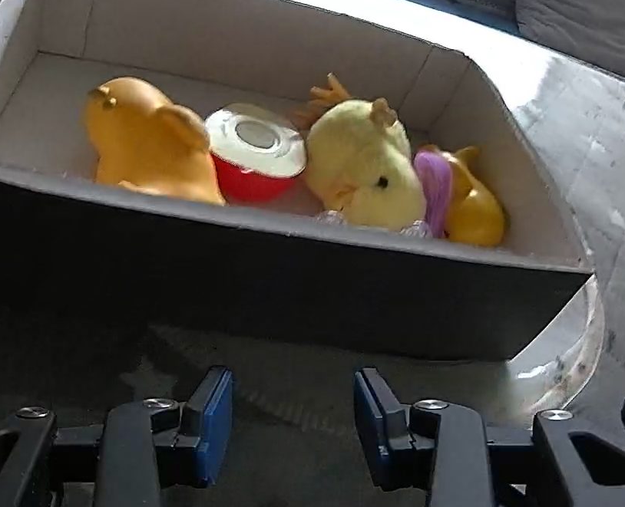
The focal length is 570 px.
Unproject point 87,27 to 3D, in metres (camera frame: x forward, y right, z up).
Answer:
(0.303, -0.134, 0.135)

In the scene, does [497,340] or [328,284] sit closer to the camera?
[328,284]

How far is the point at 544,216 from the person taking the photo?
0.854 ft

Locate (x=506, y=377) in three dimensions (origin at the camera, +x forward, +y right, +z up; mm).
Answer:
(263, 95, -61)

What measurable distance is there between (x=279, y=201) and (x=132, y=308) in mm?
97

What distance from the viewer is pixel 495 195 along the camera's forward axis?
30.3 cm

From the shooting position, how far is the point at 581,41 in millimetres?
1812

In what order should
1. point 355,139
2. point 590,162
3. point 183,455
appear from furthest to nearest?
point 590,162 > point 355,139 > point 183,455

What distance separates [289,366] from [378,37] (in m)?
0.212

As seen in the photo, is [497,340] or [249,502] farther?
[497,340]

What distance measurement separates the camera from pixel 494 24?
5.808ft

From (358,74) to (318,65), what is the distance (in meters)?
0.027

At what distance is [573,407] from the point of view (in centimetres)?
26.1

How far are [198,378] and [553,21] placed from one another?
6.664 ft

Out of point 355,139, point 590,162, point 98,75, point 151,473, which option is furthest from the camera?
point 590,162

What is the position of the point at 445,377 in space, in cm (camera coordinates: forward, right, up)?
(25.2, 6.1, -5.7)

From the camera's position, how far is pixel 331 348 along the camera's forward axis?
24.3cm

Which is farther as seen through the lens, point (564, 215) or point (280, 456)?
point (564, 215)

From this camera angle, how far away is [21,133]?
263 millimetres

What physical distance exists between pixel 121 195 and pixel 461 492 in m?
0.133

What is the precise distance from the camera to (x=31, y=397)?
185 millimetres

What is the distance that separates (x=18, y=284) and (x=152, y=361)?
2.36 inches

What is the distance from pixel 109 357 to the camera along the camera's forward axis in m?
0.207
